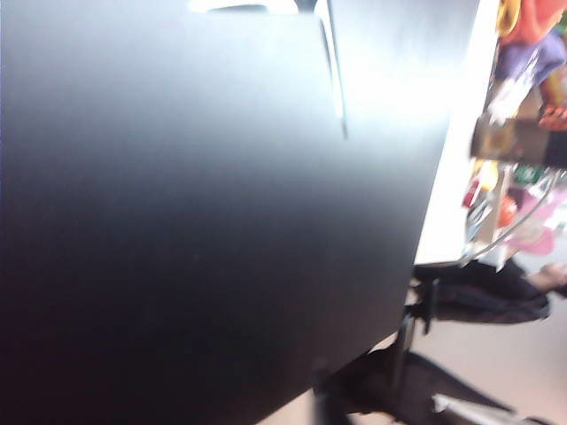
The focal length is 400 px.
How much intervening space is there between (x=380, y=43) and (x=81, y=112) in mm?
97

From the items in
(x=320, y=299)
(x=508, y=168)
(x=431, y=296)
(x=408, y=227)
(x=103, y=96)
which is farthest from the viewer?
(x=431, y=296)

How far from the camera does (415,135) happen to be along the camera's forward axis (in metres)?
0.18

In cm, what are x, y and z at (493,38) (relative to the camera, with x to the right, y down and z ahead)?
(29.5, -25.6, 58.9)

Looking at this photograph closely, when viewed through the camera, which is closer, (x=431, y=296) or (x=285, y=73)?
(x=285, y=73)

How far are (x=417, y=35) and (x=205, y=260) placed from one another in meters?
0.12

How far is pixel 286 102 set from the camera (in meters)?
0.09

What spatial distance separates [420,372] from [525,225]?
666 mm

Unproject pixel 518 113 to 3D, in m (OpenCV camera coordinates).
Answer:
(0.380, -0.167, 0.676)

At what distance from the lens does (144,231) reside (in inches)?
2.49

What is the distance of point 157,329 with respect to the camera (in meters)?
0.07

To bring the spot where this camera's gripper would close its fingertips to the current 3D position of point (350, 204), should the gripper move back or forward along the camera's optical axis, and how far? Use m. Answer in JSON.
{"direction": "forward", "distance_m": 0.035}

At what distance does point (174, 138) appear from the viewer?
6.4 cm

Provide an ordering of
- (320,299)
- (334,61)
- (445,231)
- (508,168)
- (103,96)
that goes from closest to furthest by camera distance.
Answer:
1. (103,96)
2. (334,61)
3. (320,299)
4. (445,231)
5. (508,168)

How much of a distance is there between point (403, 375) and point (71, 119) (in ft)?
5.06

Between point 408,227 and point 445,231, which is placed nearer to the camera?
point 408,227

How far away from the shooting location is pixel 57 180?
50 millimetres

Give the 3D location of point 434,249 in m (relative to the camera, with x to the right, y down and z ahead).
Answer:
(0.173, 0.043, 0.485)

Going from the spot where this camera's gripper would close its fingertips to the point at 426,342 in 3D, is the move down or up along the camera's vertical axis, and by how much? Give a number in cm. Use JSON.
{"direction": "down", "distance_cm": 102.0}

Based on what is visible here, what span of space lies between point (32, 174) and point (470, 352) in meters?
3.63

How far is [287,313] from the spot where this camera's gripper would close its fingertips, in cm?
1.7

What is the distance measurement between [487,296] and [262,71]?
117.24 inches

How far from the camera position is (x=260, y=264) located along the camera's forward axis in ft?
0.30

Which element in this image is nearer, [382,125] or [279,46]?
[279,46]

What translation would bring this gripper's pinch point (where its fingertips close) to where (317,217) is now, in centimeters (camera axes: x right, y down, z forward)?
(1.7, -3.7, 1.7)

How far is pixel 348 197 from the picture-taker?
12.8 cm

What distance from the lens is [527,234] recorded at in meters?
1.18
